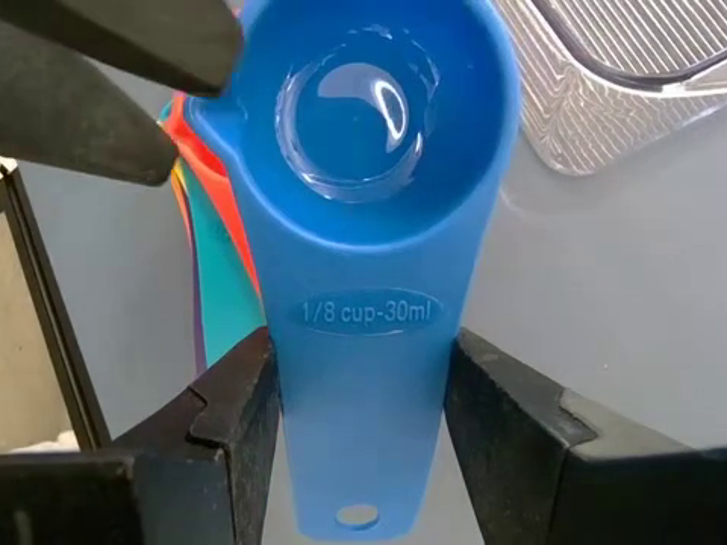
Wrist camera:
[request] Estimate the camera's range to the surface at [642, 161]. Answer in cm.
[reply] 20.3 cm
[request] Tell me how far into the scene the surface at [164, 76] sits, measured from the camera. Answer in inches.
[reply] 2.6 in
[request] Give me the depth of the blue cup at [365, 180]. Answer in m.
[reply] 0.097 m
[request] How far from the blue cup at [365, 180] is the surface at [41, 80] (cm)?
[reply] 6.8 cm
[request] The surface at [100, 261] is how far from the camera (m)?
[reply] 0.253 m
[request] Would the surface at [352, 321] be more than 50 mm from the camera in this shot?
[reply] yes
